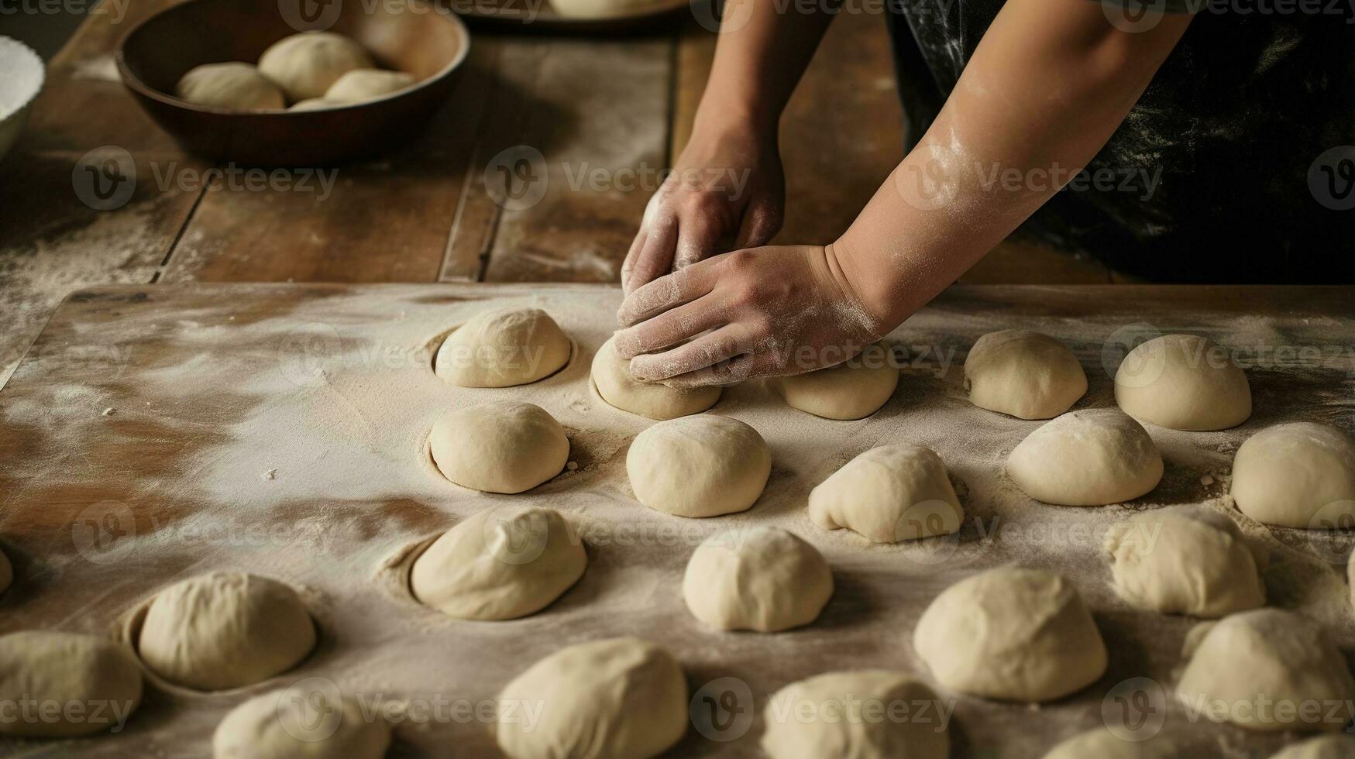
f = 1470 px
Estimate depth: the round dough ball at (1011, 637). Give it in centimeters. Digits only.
77.2
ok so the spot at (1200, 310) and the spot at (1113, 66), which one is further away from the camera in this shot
spot at (1200, 310)
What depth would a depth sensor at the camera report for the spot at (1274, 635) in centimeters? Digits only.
77.1
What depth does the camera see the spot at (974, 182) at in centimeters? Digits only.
85.0
